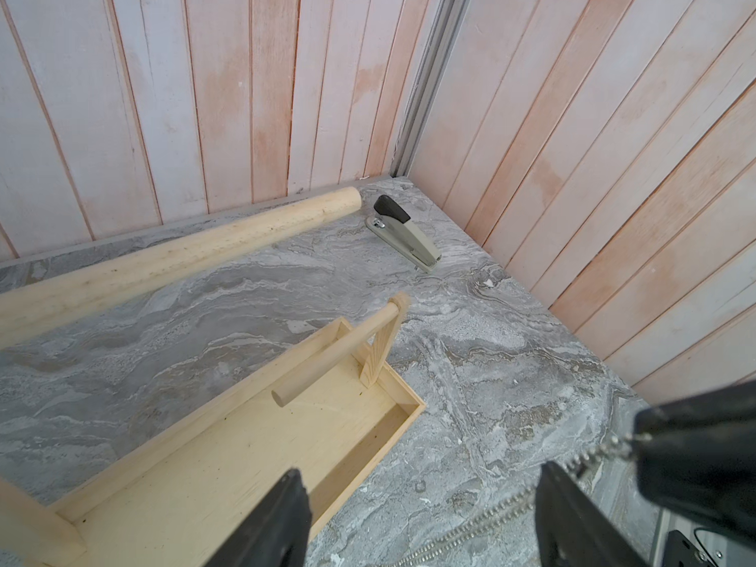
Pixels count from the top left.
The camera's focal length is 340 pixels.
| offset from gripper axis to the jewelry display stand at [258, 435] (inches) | left by 6.5, down by 7.8 |
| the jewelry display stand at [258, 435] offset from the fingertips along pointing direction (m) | 0.183 |
